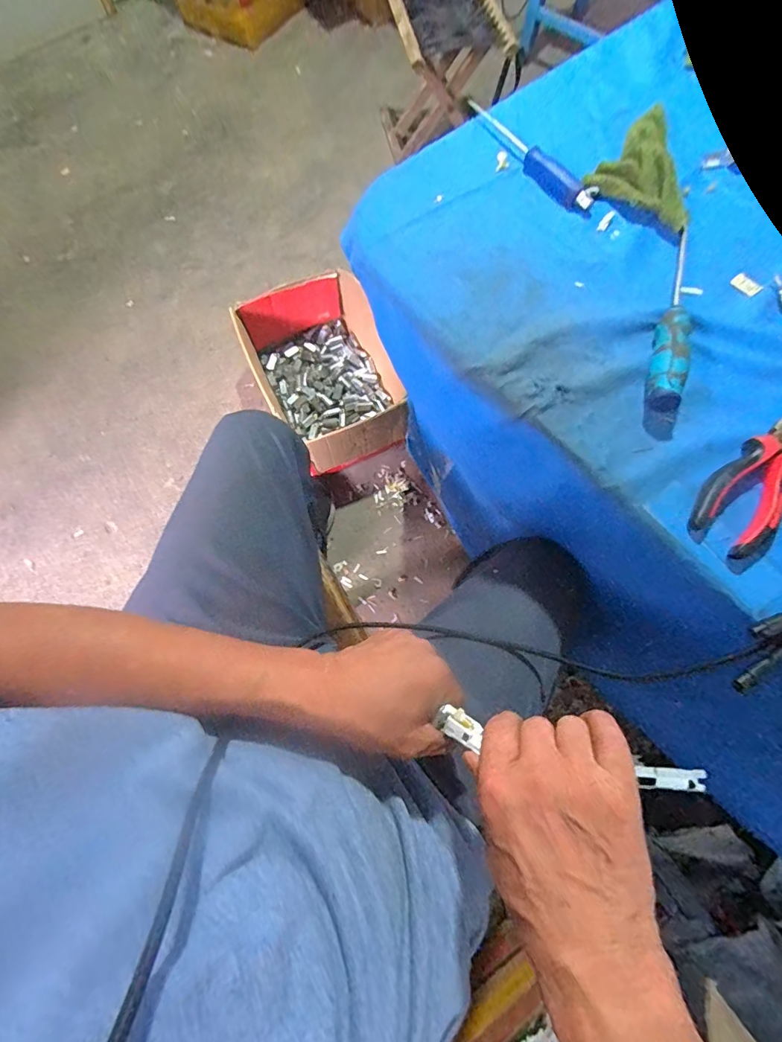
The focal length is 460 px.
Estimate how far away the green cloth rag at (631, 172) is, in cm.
47.0
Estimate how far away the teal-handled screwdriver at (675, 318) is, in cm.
41.6
